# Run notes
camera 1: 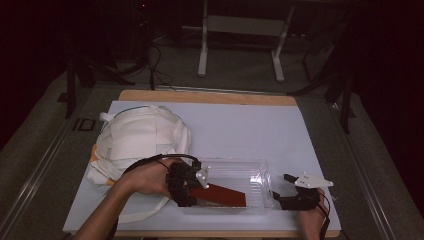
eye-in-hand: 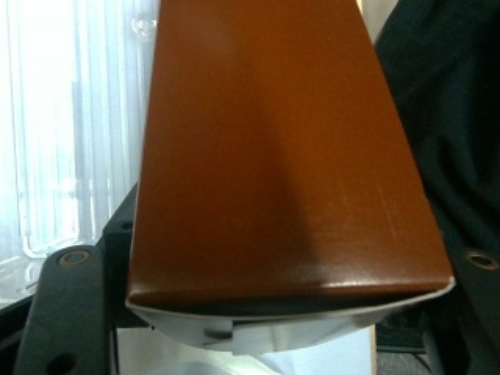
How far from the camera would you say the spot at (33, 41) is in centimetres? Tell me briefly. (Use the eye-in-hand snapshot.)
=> Around 18.3 cm.
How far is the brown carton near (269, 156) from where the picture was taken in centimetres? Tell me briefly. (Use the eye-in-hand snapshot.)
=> Estimated at 7.5 cm.
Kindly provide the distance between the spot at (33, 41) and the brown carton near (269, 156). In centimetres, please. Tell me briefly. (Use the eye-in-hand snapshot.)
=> Around 18.4 cm, point to point.
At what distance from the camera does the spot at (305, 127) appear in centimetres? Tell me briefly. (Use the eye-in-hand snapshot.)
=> Maybe 7.9 cm.
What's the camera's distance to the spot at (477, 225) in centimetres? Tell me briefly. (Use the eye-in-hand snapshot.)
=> 27.0 cm, roughly.
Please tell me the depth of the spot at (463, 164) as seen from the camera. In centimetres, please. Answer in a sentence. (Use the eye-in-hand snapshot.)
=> It's roughly 26.4 cm from the lens.
